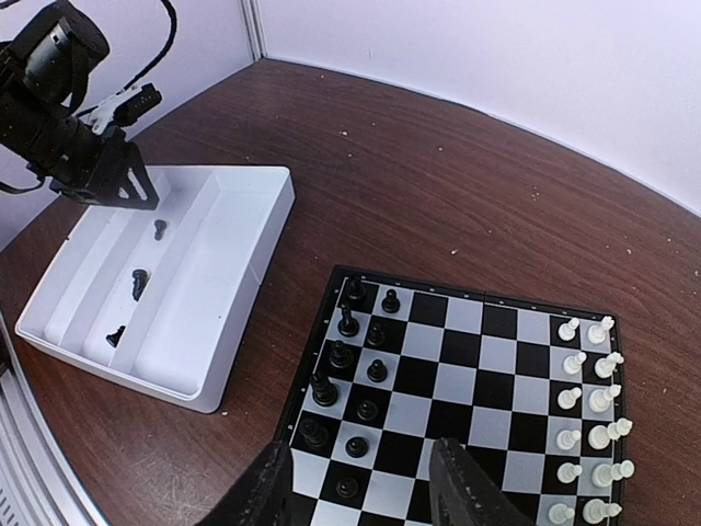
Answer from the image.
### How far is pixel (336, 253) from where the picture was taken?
38.1 centimeters

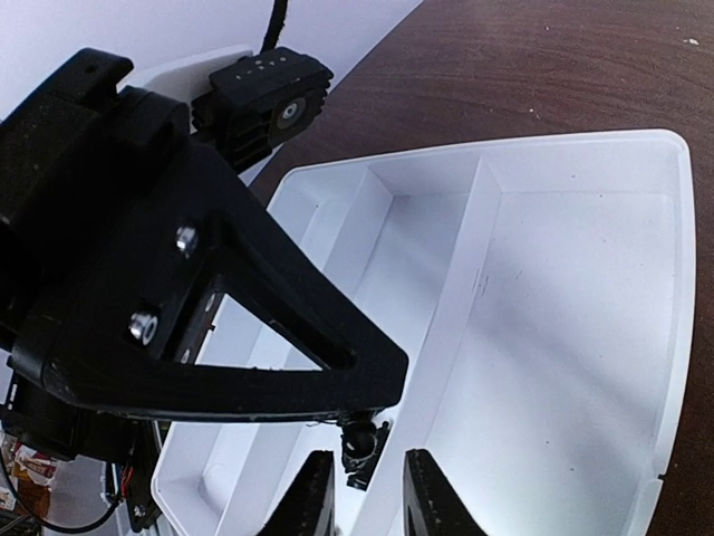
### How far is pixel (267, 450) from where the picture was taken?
19.5 centimeters

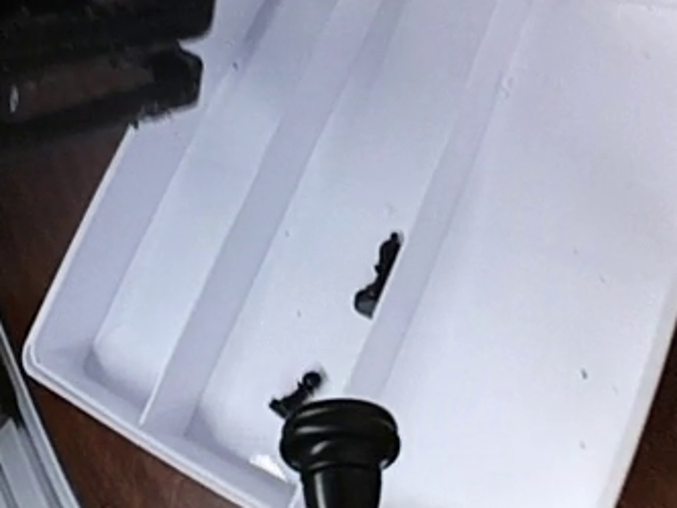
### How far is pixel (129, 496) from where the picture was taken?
31.1 centimeters

